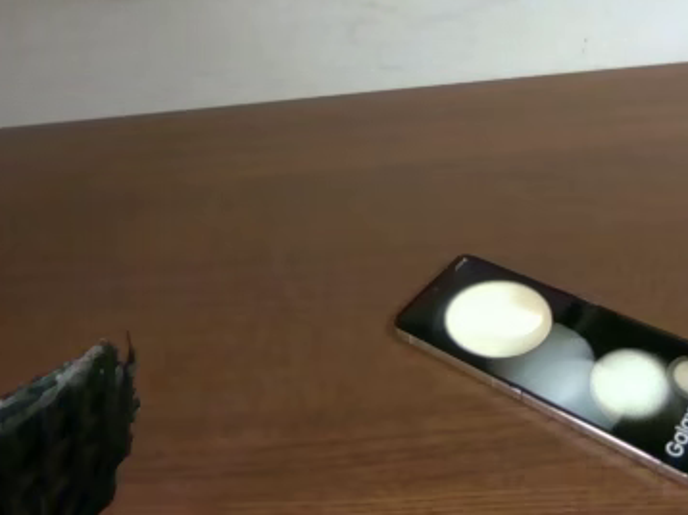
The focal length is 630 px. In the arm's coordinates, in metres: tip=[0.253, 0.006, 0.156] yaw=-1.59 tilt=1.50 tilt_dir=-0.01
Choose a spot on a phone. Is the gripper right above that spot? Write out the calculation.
Phone: pixel (606, 371)
Where the gripper would land: below the picture
Offset right in the picture ≈ 0.064 m
Offset up in the picture ≈ 0.146 m
Picture right, in the arm's axes = (cos(yaw), sin(yaw)) = (cos(-1.59), sin(-1.59)) = (-0.019, -1.000)
Picture up, in the arm's axes = (-sin(yaw), cos(yaw)) = (1.000, -0.019)
Move = offset right × picture right + offset up × picture up = 0.064 × (-0.019, -1.000) + 0.146 × (1.000, -0.019) = (0.145, -0.067) m
Target = tip + move = (0.253, 0.006) + (0.145, -0.067) = (0.398, -0.061) m
Distance to move = √(0.145² + (-0.067)²) = 0.160 m
Lined up (within 0.02 m)? 0.160 ≥ 0.02, so no
